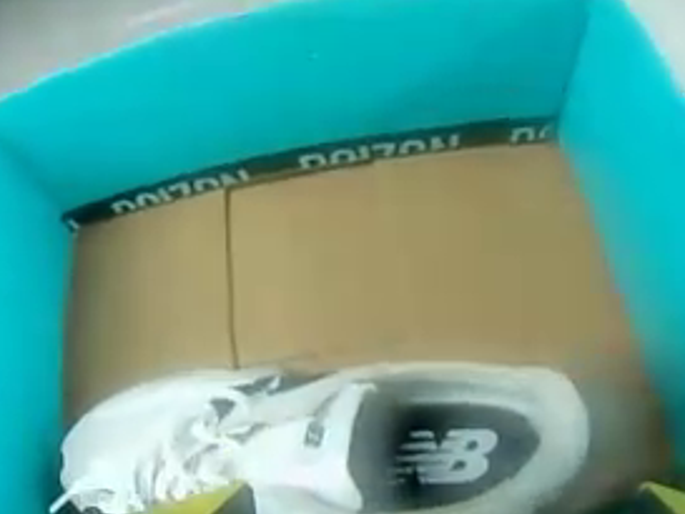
**What is the distance between the camera and the white shoe @ (334,442)? Answer in a sentence.**
The white shoe @ (334,442) is at a depth of 19.0 cm.

**Could you estimate how far the surface at (472,264) is from the camera? Answer in a sentence.**
In this image, the depth of the surface at (472,264) is roughly 33.7 cm.

**Roughly how far is the surface at (324,334) from the white shoe @ (334,442) in the actual scene? Answer in a sentence.**
Taking depth into account, the surface at (324,334) and the white shoe @ (334,442) are 14.6 cm apart.

